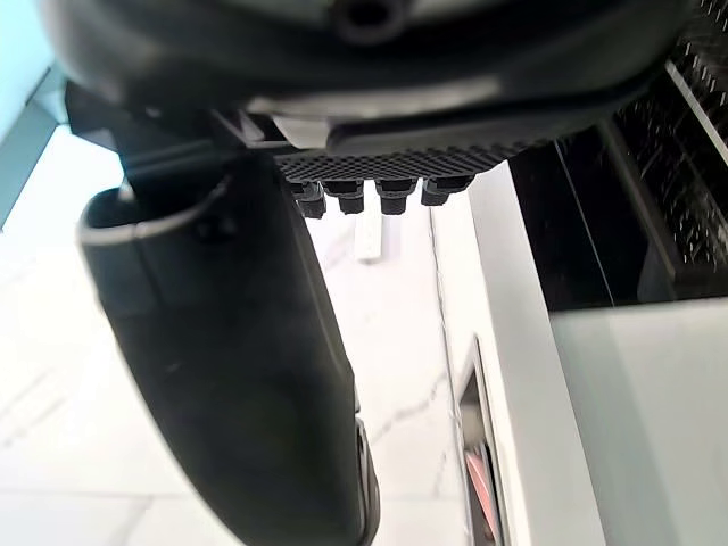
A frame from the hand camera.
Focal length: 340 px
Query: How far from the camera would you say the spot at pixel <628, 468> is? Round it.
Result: Roughly 8 inches from the viewpoint.
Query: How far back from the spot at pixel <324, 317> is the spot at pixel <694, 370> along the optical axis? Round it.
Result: Something like 6 inches.
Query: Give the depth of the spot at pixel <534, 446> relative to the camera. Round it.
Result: Somewhere near 8 inches.
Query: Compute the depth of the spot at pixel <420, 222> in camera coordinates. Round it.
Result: I'd say 37 inches.
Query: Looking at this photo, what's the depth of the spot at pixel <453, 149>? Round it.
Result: 3 inches or so.
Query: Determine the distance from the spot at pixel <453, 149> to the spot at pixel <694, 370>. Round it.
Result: Roughly 11 inches in a straight line.
